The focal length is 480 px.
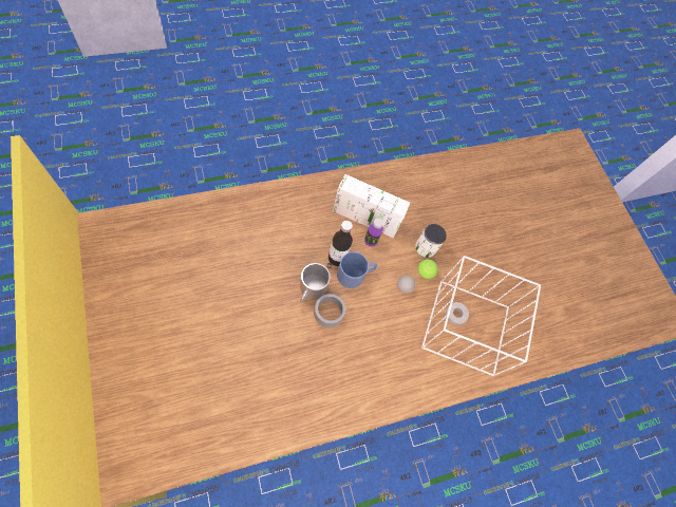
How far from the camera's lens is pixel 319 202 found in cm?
164.8

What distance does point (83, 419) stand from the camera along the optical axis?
121.6cm

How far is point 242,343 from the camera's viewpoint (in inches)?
55.89

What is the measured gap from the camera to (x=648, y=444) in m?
2.261

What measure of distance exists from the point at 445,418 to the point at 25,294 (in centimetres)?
177.6

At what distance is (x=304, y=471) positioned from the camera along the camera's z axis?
203.5 centimetres

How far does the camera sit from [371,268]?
153.7 cm

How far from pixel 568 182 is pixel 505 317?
63.9 cm

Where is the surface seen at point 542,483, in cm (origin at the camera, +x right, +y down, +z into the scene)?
(90.9, 102.2, 213.2)

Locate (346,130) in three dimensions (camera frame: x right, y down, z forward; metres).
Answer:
(0.052, -0.719, 2.800)

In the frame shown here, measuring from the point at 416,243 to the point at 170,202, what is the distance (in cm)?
82.7

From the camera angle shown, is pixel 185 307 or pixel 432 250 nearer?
pixel 185 307

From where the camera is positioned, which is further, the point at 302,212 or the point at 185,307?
the point at 302,212

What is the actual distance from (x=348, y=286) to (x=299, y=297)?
6.20 inches

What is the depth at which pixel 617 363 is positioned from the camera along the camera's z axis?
2409 millimetres

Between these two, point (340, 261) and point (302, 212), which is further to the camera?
point (302, 212)

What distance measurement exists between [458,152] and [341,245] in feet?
2.259

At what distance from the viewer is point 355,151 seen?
9.009 feet

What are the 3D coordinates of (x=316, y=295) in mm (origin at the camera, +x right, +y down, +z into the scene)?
(-66, 128, 1467)

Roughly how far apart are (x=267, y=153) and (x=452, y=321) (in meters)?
1.580

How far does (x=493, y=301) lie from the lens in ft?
5.144
